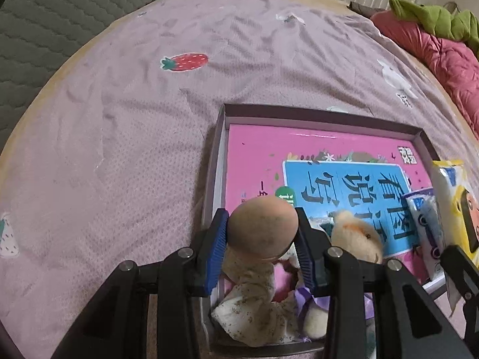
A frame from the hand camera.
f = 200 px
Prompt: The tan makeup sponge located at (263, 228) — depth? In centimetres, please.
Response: That's 9.4 cm.

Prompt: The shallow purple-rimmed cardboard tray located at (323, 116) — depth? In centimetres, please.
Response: That's 23.2 cm.

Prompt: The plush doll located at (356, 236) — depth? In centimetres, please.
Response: That's 13.3 cm.

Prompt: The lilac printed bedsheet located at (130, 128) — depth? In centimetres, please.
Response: That's 19.4 cm.

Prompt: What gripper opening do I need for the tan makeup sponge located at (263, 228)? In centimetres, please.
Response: That'd be about 3.6 cm.

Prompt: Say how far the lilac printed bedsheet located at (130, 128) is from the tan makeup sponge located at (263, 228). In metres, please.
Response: Somewhere around 0.192 m.

